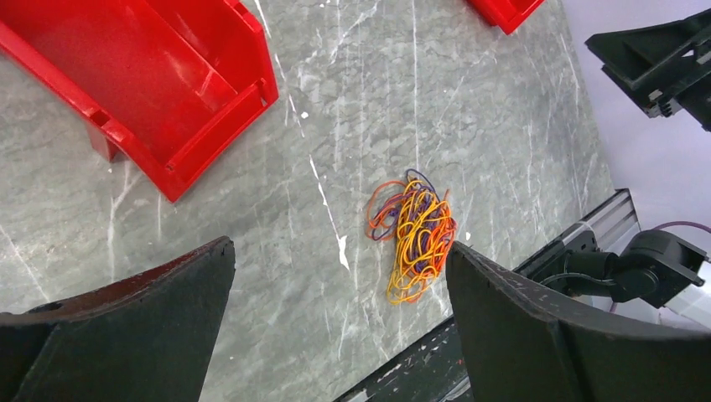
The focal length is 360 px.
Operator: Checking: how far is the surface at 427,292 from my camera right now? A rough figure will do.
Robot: 397 mm
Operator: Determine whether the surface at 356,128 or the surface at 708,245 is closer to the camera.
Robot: The surface at 356,128
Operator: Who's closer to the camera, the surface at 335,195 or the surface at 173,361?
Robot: The surface at 173,361
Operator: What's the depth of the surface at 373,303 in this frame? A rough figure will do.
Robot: 358 mm
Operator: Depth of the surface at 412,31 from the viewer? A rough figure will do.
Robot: 433 mm
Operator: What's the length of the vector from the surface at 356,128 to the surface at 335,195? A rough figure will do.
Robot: 75 mm
